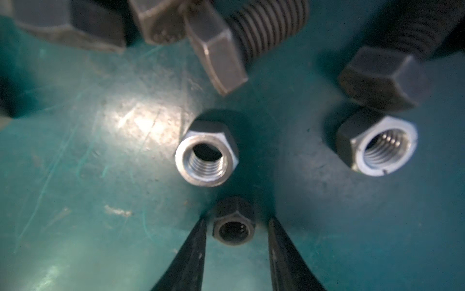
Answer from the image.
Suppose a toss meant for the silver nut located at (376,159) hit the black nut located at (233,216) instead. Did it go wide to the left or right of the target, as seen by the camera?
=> left
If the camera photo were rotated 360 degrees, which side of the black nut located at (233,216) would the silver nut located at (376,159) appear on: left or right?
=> right
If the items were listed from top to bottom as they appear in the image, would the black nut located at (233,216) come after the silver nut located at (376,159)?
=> yes
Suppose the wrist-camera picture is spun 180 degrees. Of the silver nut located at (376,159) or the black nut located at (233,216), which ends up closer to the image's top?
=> the black nut
